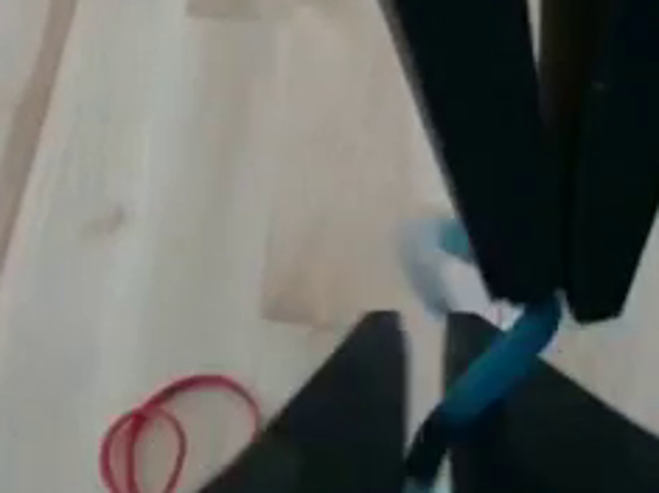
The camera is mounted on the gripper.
In this photo, does point 105,457 lie less than 60 centimetres from the point the shot was taken from? True or false?
Answer:
true
Estimate the true distance between point 346,301 and point 178,267.
Answer:
~5.7 centimetres
For this image, determine the depth of point 208,376.
Answer:
28.8 centimetres from the camera.
Camera-to-point 629,43 range?
Answer:
I'd estimate 7.0 centimetres.
Distance of point 178,267 from the lens?
Answer:
30.6 centimetres or so.
Give me the range from the camera to point 346,301.
Answer:
That's 30.0 centimetres.
Given point 26,441 and point 315,15, return the one farther from the camera.
Answer:
Point 315,15 is farther.
